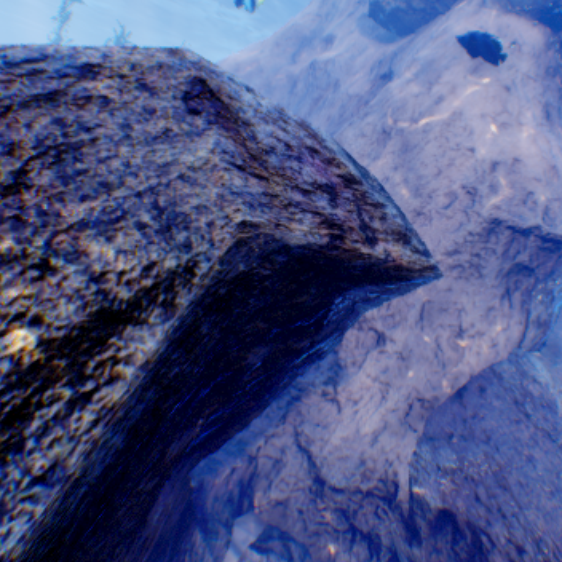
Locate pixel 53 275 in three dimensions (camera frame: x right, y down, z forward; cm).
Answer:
(-63, -3, 160)

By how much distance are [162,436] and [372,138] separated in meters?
5.59

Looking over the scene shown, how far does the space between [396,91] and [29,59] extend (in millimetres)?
6224

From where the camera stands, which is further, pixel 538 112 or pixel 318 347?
pixel 538 112

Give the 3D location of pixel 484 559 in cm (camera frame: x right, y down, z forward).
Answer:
(175, 231, 446)

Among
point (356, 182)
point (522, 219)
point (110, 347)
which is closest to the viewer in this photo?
point (110, 347)

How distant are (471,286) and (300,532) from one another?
323 centimetres

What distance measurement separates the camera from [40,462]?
145 cm

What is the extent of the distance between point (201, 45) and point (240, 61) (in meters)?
33.3

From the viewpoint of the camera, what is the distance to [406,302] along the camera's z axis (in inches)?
236

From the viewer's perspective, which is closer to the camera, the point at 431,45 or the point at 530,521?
the point at 530,521

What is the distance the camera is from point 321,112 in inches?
387

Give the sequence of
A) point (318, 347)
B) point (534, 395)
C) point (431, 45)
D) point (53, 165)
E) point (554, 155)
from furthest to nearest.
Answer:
point (431, 45), point (554, 155), point (534, 395), point (318, 347), point (53, 165)

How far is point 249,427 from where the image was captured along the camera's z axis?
6399 mm

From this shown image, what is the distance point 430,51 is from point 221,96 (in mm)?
6336

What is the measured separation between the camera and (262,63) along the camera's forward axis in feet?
39.7

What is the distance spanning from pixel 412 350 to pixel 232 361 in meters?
3.63

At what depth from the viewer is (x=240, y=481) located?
5.98 metres

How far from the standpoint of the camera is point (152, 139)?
1881 mm

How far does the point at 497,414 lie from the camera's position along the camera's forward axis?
17.1 feet

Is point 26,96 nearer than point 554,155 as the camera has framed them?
Yes

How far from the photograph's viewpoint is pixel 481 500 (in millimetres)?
4735

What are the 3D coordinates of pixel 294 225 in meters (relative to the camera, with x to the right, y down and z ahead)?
(0.06, -0.23, 2.04)
